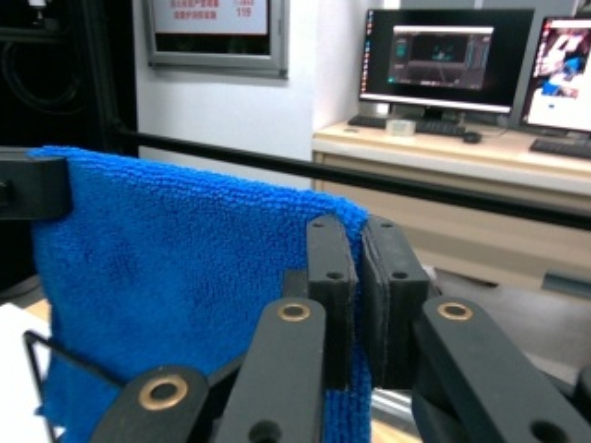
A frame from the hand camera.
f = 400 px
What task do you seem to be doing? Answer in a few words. Handling or hanging a towel
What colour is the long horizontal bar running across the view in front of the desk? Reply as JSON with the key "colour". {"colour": "black"}
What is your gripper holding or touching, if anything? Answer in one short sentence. My gripper is holding the edge of a blue cloth between its fingers.
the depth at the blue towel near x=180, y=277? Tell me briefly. Close to 0.5 feet.
